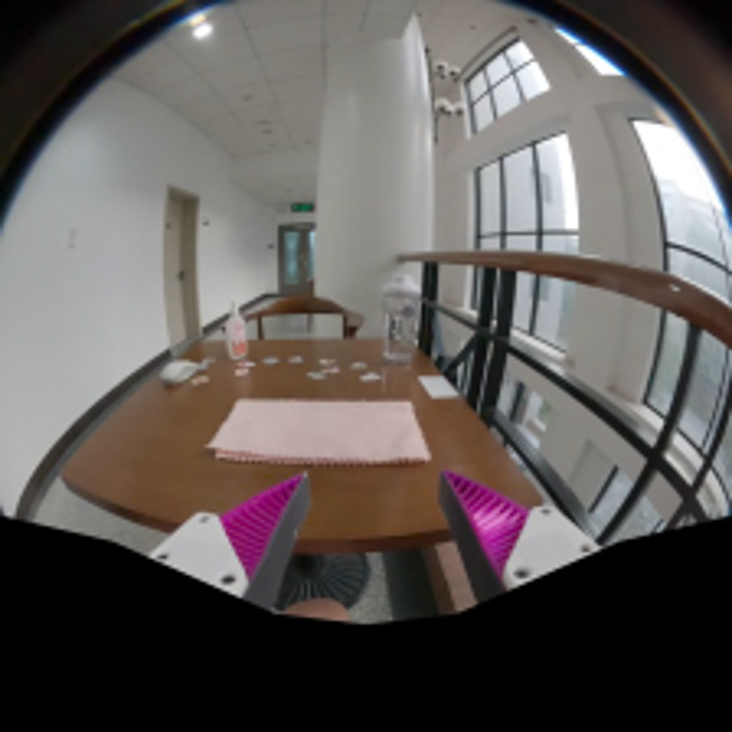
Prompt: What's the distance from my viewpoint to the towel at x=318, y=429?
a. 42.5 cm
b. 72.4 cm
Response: a

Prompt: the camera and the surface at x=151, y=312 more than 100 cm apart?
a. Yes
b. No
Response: a

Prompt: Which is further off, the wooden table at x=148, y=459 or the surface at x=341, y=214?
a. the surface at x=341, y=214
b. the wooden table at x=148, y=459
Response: a

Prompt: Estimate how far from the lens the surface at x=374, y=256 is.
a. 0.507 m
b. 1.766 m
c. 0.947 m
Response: b

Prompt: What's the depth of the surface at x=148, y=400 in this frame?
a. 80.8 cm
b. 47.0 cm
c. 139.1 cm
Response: b

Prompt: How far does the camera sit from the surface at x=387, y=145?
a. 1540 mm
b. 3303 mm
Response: a

